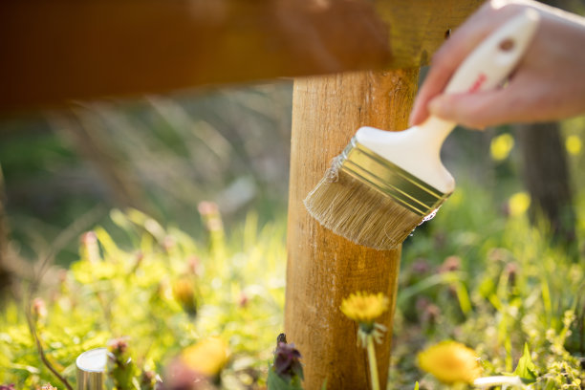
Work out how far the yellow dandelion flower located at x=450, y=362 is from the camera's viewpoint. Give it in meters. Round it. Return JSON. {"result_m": 0.40}
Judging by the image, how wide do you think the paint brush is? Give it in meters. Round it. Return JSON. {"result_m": 0.07}
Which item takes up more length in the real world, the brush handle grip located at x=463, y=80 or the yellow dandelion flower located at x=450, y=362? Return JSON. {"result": "brush handle grip"}
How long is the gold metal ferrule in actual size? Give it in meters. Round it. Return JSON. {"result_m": 0.07}
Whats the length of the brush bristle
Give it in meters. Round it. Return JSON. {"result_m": 0.07}
